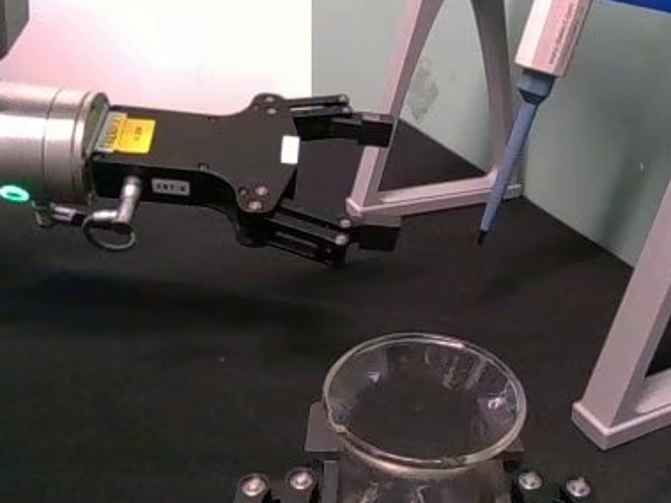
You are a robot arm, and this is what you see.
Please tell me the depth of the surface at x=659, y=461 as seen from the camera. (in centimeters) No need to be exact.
34
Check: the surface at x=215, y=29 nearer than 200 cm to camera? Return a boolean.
true
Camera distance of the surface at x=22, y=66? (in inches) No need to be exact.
38
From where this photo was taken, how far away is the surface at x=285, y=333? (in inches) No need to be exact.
17
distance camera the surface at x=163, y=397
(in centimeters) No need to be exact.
37
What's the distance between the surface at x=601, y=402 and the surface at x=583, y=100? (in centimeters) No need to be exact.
28
